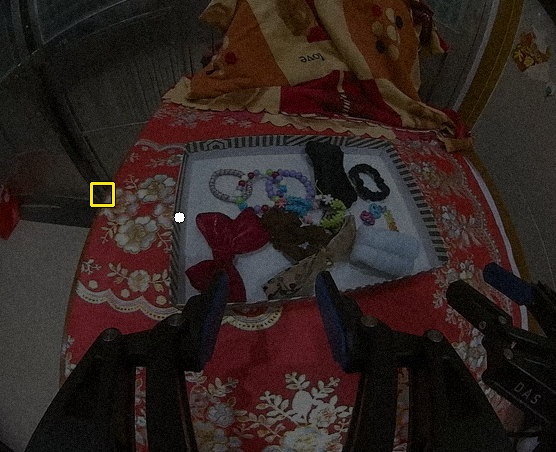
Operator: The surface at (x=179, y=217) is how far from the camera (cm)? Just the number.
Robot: 25.1
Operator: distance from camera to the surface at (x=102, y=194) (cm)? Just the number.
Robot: 105.6
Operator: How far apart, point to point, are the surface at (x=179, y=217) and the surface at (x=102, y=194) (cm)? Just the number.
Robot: 122.1
